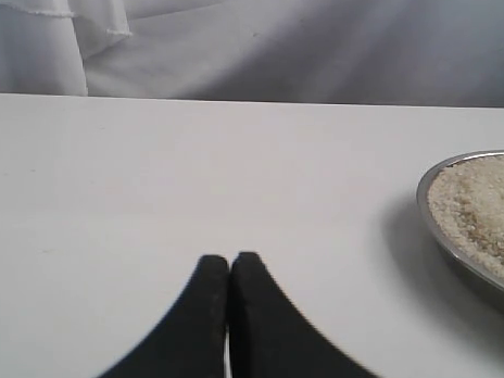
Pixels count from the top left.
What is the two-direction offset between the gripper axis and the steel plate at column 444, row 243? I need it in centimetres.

right 14.7, down 10.2

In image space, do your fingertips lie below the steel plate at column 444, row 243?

yes

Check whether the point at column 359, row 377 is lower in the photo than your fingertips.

yes

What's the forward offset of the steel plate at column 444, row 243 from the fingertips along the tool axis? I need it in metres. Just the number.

0.222

